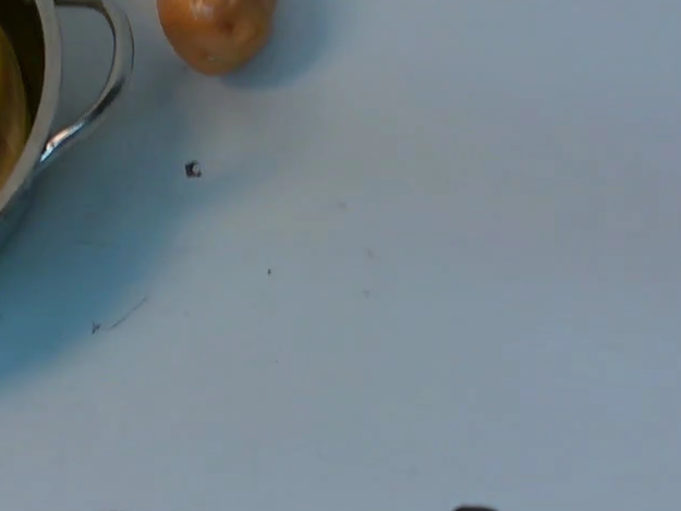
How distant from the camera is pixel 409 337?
0.46 m

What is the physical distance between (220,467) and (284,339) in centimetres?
6.8

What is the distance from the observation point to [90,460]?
0.43 meters

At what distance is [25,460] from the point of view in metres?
0.42

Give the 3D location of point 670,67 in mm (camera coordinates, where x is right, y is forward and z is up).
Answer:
(170, 539, 97)

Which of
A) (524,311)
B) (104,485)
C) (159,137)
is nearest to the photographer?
(104,485)

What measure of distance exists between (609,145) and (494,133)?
0.187 feet

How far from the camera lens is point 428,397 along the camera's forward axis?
0.45m

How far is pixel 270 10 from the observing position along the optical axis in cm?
50.9

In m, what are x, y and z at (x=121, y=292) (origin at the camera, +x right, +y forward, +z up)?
(-0.105, 0.466, -0.017)

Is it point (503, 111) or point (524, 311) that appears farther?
point (503, 111)

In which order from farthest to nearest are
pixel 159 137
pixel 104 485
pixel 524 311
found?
pixel 159 137, pixel 524 311, pixel 104 485

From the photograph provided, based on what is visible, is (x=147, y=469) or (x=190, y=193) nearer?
(x=147, y=469)

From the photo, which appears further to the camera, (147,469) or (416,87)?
(416,87)

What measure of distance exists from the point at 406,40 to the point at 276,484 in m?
0.25

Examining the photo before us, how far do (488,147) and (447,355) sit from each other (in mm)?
117

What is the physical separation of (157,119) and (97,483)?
0.19 metres

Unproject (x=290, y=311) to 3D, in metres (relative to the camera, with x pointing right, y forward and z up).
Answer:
(-0.024, 0.464, -0.026)

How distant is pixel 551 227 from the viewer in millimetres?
490

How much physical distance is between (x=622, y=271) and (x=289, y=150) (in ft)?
0.57

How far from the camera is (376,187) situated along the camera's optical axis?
1.637 feet

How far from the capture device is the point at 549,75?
53.5 cm

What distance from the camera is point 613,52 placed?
1.781ft
